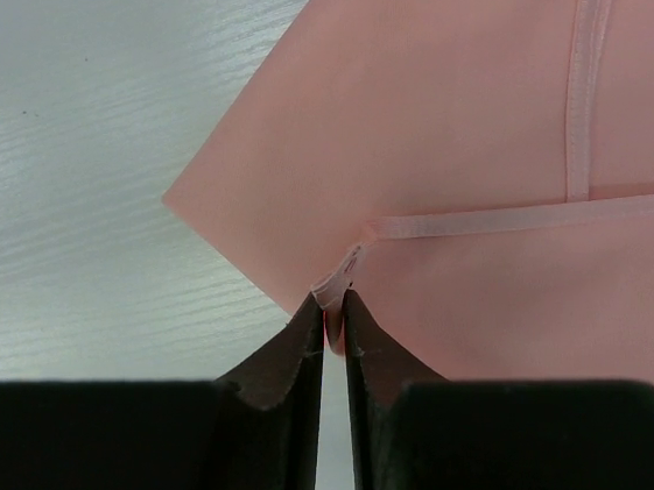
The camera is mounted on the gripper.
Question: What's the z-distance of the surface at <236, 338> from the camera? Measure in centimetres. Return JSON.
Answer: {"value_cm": 18.4}

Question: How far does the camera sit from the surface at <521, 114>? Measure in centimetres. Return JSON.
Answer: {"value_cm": 15.1}

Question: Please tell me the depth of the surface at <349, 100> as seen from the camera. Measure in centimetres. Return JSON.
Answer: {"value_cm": 15.5}

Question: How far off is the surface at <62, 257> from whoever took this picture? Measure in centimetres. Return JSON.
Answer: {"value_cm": 18.1}

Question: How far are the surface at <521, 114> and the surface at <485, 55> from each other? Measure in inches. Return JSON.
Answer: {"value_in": 0.9}

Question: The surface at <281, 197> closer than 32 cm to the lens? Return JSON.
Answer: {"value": true}

